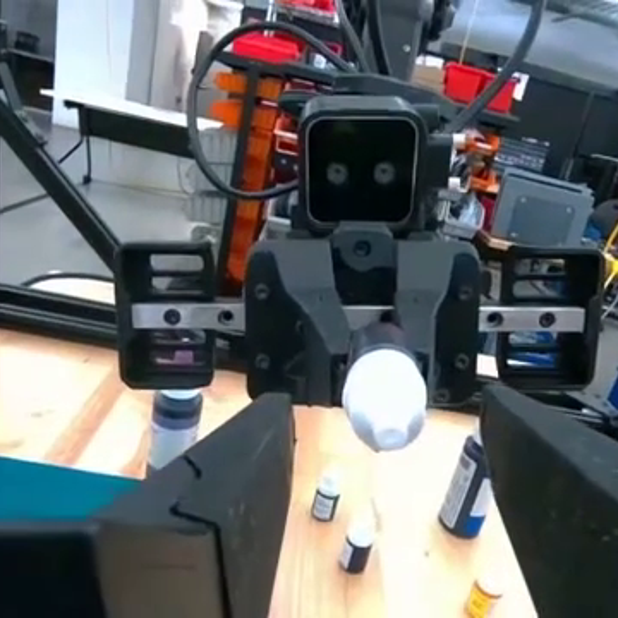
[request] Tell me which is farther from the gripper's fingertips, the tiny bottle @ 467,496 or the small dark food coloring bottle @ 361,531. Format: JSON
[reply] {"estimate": "tiny bottle"}
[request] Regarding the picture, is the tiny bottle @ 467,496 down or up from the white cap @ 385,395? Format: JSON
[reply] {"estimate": "down"}
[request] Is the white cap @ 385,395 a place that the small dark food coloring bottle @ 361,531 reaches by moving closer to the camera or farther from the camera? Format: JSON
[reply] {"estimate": "closer"}
